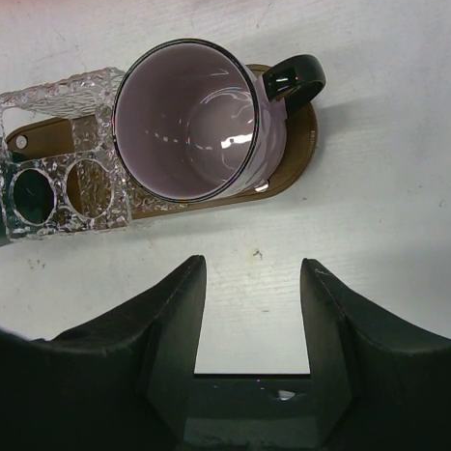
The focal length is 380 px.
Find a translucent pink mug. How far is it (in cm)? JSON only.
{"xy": [199, 126], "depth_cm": 28.1}
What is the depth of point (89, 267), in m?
0.370
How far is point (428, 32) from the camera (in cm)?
26.7
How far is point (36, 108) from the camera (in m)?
0.256
